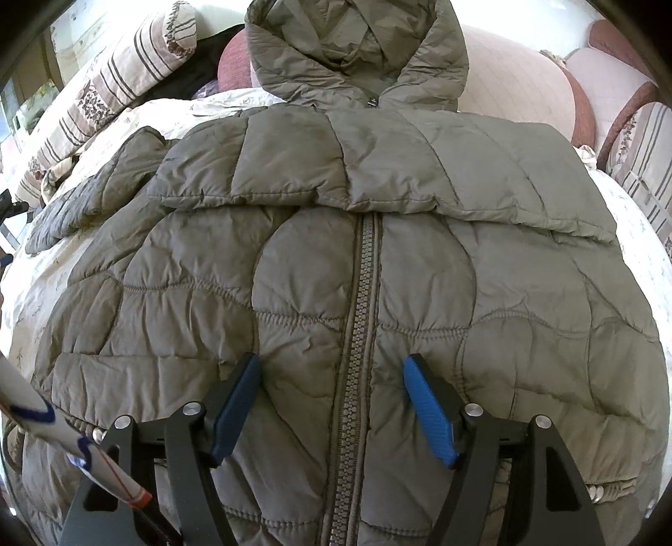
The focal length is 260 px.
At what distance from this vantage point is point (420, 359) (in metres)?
0.107

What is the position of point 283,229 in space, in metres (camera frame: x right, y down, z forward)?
(-0.030, -0.037, 0.152)

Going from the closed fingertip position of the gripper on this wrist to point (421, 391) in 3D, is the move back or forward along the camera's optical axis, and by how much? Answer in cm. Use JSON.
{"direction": "back", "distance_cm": 3.7}

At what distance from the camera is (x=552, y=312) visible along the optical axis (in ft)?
0.391

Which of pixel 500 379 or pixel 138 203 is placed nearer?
pixel 500 379

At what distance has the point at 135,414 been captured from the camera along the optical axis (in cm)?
9.3

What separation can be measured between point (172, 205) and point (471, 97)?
47.0 centimetres

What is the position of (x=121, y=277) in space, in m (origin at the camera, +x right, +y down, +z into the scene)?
(-0.142, -0.008, 0.129)

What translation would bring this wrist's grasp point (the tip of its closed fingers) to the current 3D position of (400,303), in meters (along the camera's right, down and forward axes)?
(0.034, -0.030, 0.001)

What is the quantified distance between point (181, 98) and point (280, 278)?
62.4 centimetres

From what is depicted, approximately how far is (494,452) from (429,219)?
14.0 centimetres

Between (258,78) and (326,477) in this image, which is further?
(258,78)

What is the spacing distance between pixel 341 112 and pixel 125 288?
0.755 ft

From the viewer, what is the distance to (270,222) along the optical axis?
0.502ft

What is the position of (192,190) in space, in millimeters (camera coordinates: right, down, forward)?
(-92, -65, 141)

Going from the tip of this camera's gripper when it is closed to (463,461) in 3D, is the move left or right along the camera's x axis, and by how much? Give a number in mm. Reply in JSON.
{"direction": "right", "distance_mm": 36}

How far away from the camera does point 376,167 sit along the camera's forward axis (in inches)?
6.36

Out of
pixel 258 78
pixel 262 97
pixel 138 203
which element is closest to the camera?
pixel 138 203

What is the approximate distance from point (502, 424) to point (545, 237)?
0.148 metres

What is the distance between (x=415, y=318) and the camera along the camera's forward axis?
127mm

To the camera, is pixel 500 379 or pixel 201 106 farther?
pixel 201 106

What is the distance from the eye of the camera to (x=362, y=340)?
125 mm

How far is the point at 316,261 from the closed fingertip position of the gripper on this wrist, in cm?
5.4

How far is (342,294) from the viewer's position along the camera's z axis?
134 millimetres

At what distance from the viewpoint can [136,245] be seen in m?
0.139

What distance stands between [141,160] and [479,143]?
0.323 meters

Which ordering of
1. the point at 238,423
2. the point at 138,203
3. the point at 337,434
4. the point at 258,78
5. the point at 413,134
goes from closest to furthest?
the point at 238,423 < the point at 337,434 < the point at 138,203 < the point at 413,134 < the point at 258,78
